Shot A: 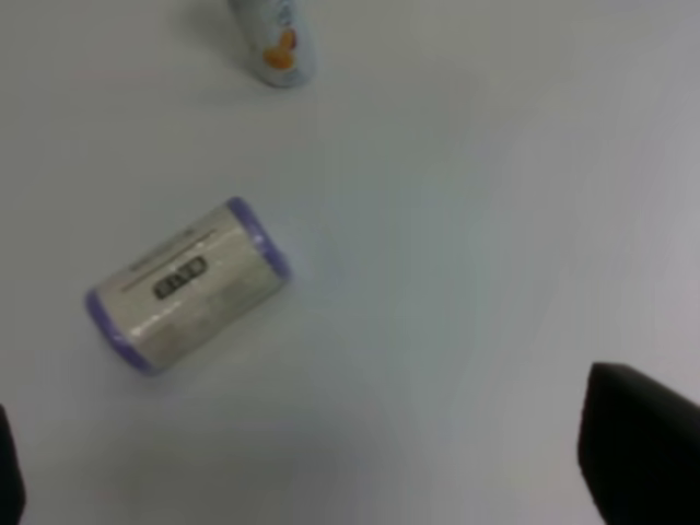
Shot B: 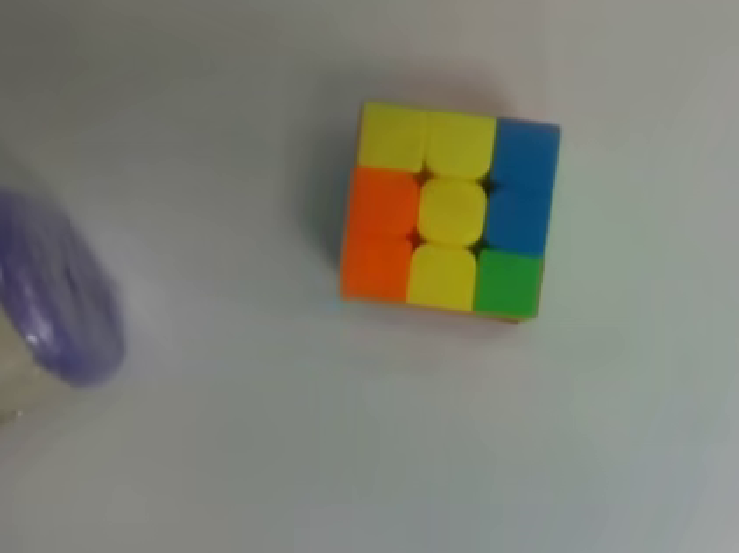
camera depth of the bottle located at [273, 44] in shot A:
0.495 m
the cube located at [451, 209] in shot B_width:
0.055 m
